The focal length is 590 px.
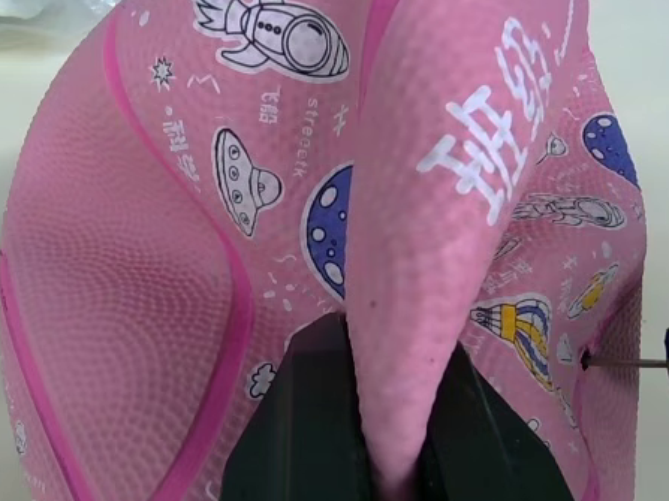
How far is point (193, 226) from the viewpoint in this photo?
0.400ft

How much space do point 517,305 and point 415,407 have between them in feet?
0.19

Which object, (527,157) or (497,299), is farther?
(497,299)

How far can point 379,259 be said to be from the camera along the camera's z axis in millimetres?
64

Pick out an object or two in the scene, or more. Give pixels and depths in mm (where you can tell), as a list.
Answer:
- needle [612,362]
- ball [322,274]: 106 mm

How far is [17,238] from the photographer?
0.13 metres

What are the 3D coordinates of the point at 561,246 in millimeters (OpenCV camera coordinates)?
(49, -1, 128)

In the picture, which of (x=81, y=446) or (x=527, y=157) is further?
(x=81, y=446)

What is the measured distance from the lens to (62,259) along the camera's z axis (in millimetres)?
124

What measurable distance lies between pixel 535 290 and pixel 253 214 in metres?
0.06

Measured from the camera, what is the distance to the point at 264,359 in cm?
10.4

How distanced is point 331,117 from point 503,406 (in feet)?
0.20

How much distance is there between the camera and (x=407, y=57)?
70mm

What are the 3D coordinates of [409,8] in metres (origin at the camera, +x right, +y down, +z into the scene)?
(0.009, -0.029, 0.073)

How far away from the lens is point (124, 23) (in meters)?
0.12

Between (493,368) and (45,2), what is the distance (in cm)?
30.3

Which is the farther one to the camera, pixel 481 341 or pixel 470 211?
pixel 481 341

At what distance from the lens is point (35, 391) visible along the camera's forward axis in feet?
0.37
